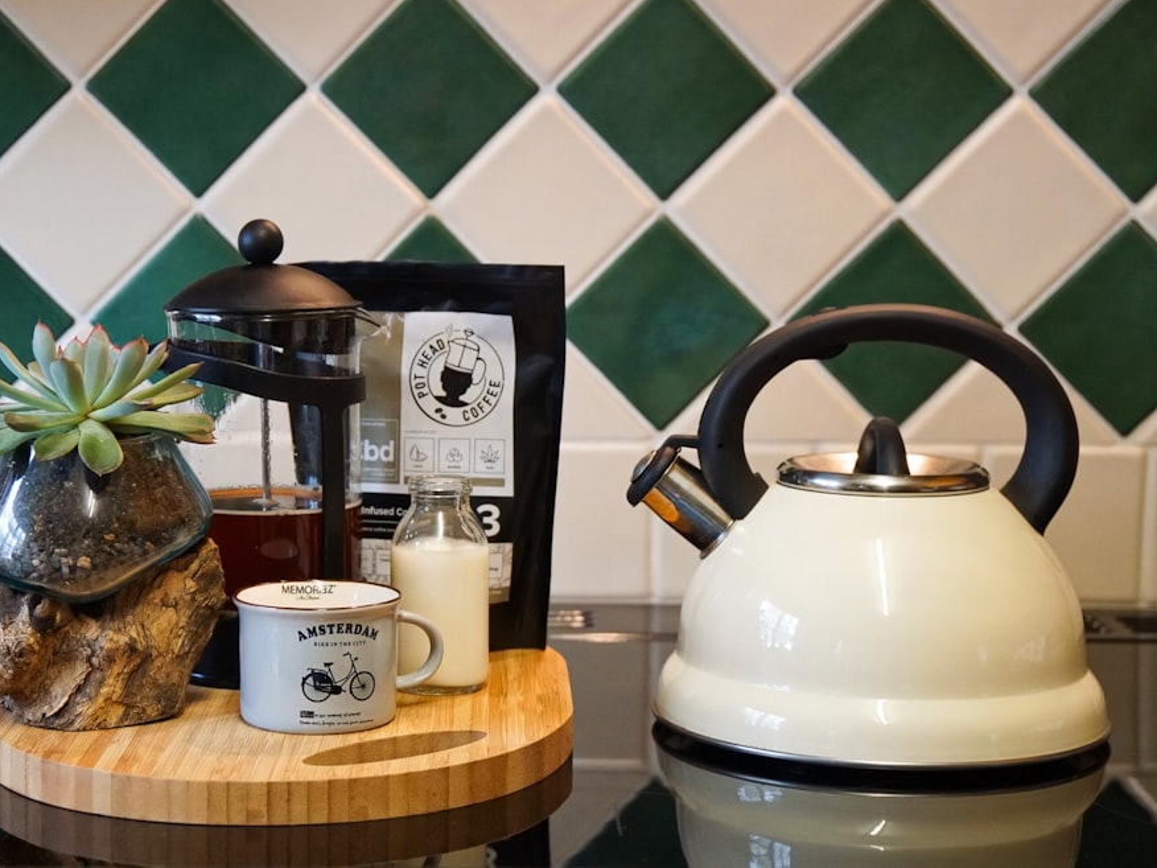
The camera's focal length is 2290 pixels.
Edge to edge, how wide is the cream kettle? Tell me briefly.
0.239 meters
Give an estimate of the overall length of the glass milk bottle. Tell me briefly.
close to 0.115 meters
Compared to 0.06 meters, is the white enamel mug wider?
yes
